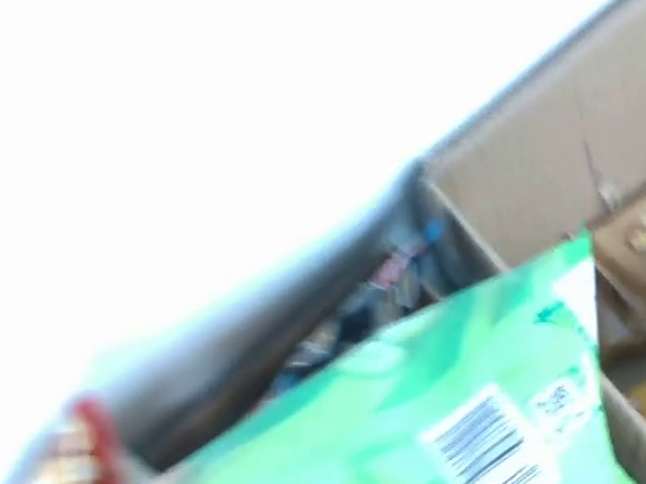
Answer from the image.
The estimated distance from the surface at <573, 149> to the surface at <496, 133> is 7 centimetres.
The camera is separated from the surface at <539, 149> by 54 centimetres.
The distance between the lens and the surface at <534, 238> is 61 centimetres.
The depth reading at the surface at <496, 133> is 51 centimetres.
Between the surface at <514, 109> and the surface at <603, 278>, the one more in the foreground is the surface at <514, 109>.
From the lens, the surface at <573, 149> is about 56 centimetres away.
